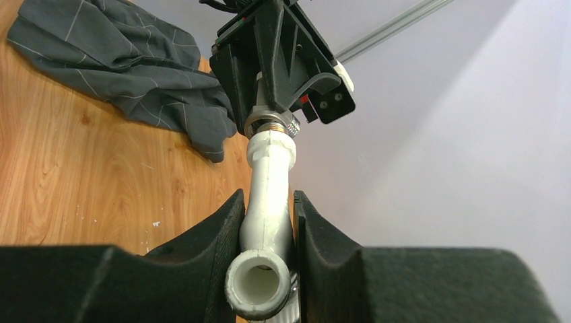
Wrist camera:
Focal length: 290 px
<question>camera to the white tap near (266, 201) distance pls
(in millimetres) Tell me briefly.</question>
<answer>123 millimetres from the camera.</answer>
<question>If you measured from the camera, how much farther would the spot at pixel (488, 101) be than the spot at pixel (324, 73)? (in millimetres) Tell me briefly.</question>
<answer>About 442 millimetres.</answer>
<question>Where along the depth axis is the spot at pixel (114, 50), counting from the camera? (in millimetres) Tell me briefly.</question>
<answer>421 millimetres.</answer>
<question>how far away is the spot at pixel (170, 68) from the camera in this shot
(in millimetres) Tell me briefly.</question>
<answer>Roughly 529 millimetres.</answer>
<question>How far back from the lens is the spot at pixel (29, 46)? (in millimetres) Tell me briefly.</question>
<answer>Somewhere near 349 millimetres.</answer>
